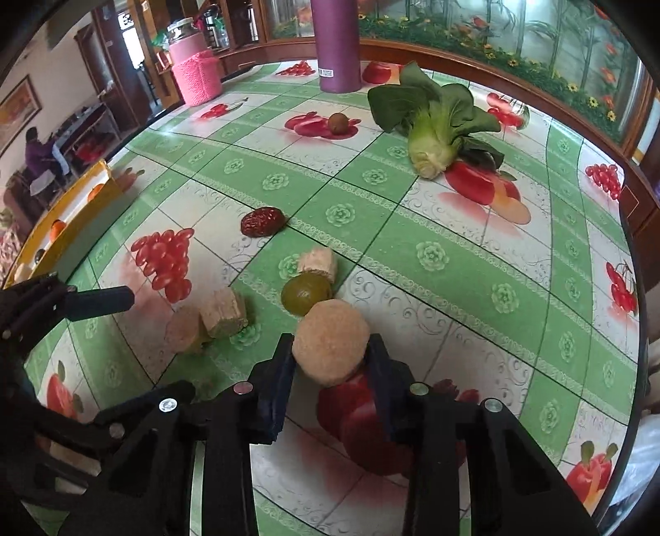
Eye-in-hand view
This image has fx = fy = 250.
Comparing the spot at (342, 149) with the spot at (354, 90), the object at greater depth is the spot at (354, 90).
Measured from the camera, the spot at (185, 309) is 0.127 m away.
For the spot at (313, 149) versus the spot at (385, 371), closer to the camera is the spot at (385, 371).
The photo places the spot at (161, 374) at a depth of 0.124 m.
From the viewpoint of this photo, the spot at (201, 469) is 0.097 m away.
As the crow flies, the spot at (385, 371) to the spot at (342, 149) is 0.198 m.
